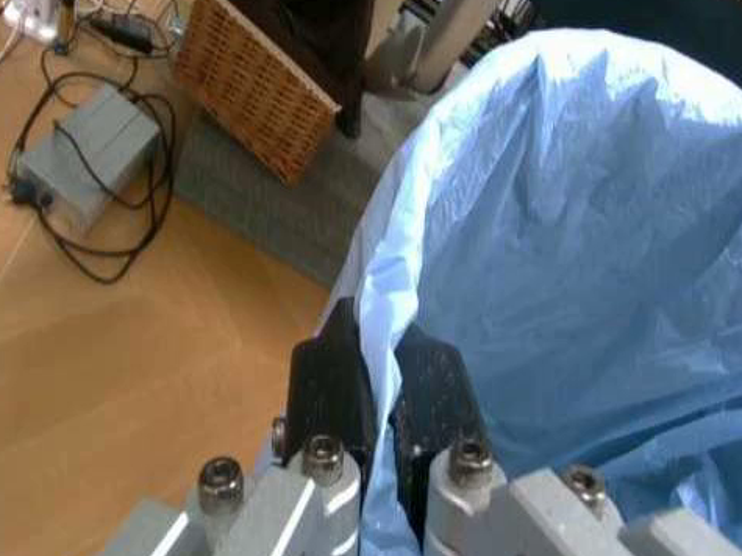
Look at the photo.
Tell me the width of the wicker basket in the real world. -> Around 17.4cm, I'd say.
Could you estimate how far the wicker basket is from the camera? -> It's about 93.5cm away.
